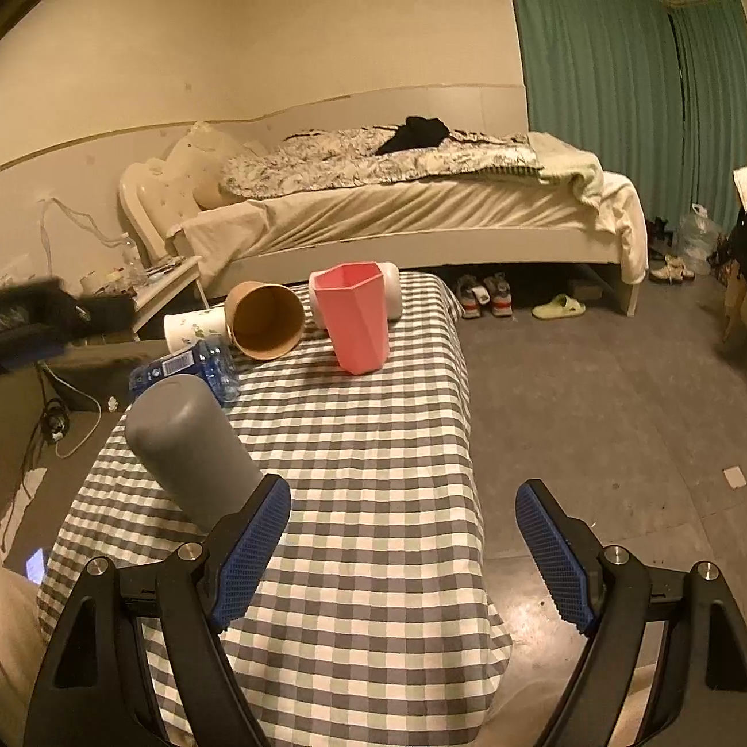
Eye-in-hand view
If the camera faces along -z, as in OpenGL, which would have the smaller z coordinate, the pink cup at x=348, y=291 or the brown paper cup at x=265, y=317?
The brown paper cup.
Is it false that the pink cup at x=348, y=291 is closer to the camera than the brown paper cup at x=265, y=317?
No.
